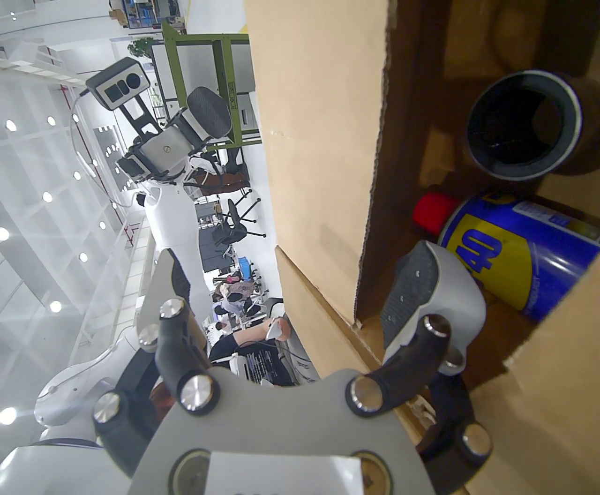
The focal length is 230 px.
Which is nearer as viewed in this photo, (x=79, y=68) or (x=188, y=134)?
(x=188, y=134)

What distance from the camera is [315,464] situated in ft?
0.145

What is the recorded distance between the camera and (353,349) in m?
0.139

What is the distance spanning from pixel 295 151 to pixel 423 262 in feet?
0.303

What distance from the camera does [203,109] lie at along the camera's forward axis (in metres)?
0.258

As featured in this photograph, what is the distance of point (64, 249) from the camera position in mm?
4225

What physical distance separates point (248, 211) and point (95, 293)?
4.136 metres

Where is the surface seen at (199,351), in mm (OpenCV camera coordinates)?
(-33, 40, 78)

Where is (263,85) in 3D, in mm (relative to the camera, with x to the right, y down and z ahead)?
(-19, -98, 140)

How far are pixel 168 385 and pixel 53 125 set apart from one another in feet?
23.807

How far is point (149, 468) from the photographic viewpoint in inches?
1.69

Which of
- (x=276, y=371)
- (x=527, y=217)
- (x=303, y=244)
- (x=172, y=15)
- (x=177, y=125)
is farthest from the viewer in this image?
(x=172, y=15)

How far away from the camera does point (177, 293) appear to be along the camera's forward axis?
93mm

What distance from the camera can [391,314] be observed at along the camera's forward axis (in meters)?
0.088

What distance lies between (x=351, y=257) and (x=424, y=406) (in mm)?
80

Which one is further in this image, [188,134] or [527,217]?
[188,134]

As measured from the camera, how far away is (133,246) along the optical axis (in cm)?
587.3

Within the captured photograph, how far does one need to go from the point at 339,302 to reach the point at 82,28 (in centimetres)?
655.1

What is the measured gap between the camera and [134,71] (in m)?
0.255

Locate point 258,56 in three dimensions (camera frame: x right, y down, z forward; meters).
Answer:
(-0.022, -0.113, 0.134)

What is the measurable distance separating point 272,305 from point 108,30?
19.793ft

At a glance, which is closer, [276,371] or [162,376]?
[162,376]

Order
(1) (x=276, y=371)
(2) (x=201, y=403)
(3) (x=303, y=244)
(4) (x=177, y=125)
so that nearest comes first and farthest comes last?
1. (2) (x=201, y=403)
2. (3) (x=303, y=244)
3. (4) (x=177, y=125)
4. (1) (x=276, y=371)
